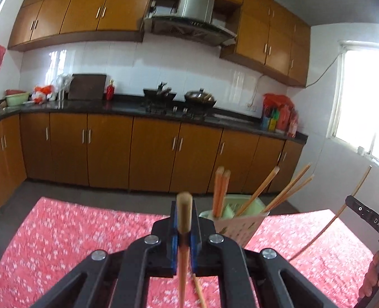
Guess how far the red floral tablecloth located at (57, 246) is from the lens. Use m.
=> ~0.248 m.
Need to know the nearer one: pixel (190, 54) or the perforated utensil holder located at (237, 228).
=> The perforated utensil holder located at (237, 228).
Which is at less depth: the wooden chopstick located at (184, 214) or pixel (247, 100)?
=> The wooden chopstick located at (184, 214).
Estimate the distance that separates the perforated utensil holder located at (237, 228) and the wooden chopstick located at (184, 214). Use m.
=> ~0.256 m.
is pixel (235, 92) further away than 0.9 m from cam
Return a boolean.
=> True
